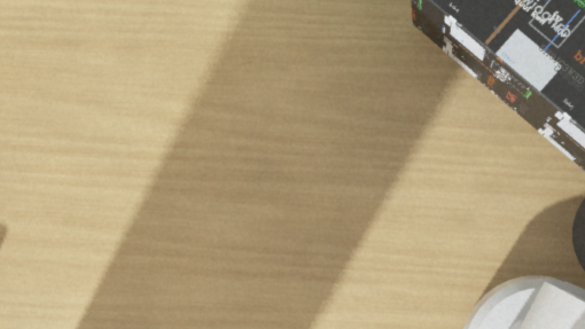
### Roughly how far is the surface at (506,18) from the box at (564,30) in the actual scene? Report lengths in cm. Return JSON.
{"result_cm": 2.5}

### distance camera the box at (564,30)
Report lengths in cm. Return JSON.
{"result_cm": 36.8}

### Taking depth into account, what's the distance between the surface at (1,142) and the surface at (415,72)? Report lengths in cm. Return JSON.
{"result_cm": 22.0}

